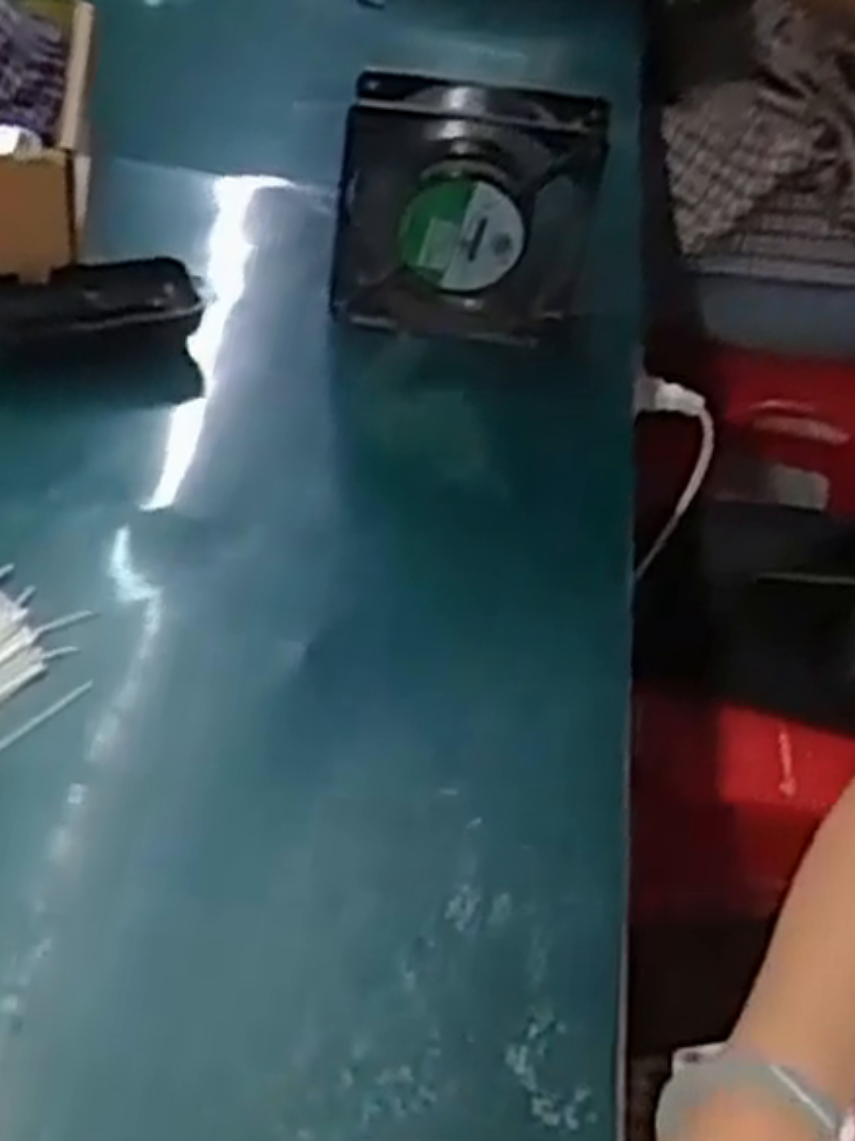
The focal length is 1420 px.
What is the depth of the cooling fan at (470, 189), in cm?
68.2
